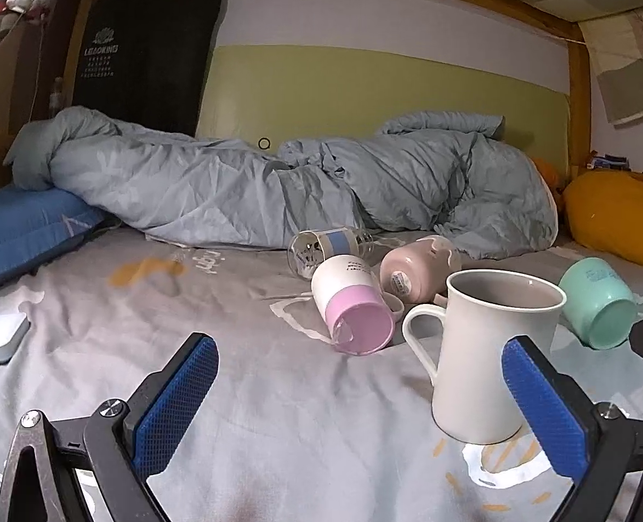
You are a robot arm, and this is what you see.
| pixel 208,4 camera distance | 0.795 metres |
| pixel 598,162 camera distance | 0.948 metres |
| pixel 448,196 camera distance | 0.829 metres |
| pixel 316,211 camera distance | 0.676 metres |
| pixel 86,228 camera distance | 0.569 metres |
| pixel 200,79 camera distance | 0.918 metres |
